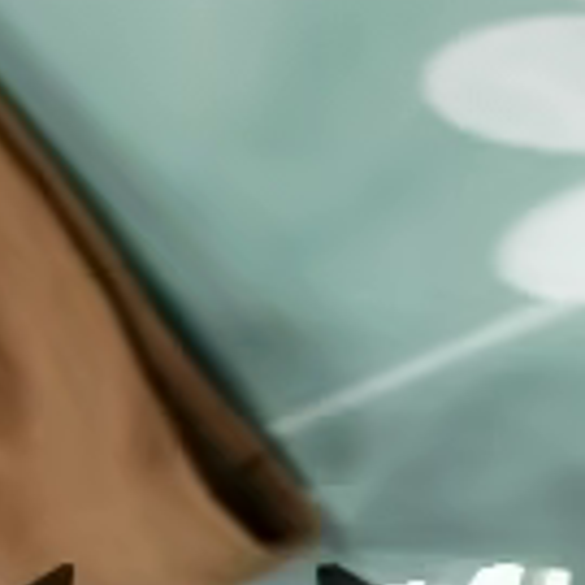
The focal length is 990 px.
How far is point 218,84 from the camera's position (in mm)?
140

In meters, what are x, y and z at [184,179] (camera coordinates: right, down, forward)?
(-0.016, -0.017, 0.152)

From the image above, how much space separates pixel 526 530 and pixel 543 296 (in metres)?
0.042

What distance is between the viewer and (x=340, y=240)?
143 mm

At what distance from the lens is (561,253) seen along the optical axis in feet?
0.414

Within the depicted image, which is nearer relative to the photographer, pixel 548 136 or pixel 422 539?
pixel 548 136

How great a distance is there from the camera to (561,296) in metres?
0.129

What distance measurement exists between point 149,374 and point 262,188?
0.164 ft

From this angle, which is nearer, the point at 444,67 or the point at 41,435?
the point at 444,67

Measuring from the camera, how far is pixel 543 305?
131 mm

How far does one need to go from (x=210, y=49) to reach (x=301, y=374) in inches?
2.08

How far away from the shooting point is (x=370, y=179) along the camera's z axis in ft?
0.443

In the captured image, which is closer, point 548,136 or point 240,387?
point 548,136

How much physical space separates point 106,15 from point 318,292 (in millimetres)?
50

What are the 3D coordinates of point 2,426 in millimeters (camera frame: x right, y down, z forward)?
(-62, 29, 208)

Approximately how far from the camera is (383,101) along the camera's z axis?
0.129 metres

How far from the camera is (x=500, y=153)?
124 millimetres

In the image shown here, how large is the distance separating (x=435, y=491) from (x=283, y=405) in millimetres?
29

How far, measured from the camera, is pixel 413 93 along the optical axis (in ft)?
0.414

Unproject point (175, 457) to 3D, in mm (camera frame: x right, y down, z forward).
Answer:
(-22, 31, 186)

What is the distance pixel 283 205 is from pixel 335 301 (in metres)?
0.016
